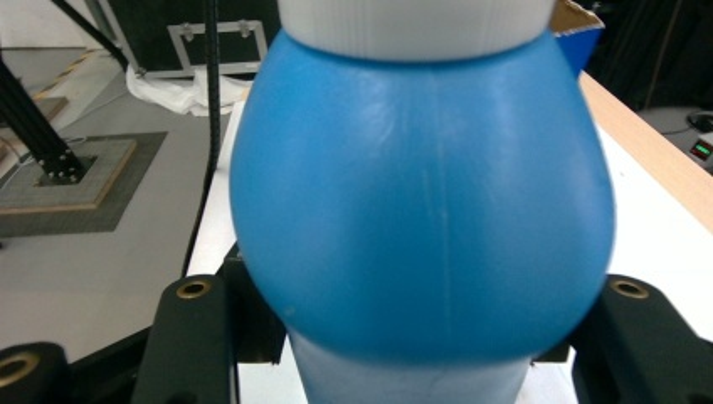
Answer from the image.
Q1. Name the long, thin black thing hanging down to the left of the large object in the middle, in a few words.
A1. A black cable

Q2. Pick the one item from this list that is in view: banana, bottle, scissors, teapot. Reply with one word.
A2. Bottle

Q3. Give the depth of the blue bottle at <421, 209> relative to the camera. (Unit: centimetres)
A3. 5.1cm

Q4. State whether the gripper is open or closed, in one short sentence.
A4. The gripper is open, with its fingers spread on either side of the object in the middle.

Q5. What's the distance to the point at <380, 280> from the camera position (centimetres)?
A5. 5.4cm

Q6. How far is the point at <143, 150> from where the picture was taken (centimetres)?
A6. 161.1cm

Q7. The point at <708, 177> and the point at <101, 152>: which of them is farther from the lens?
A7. The point at <101, 152>

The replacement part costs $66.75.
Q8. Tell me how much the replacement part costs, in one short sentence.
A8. The replacement part costs $66.75.

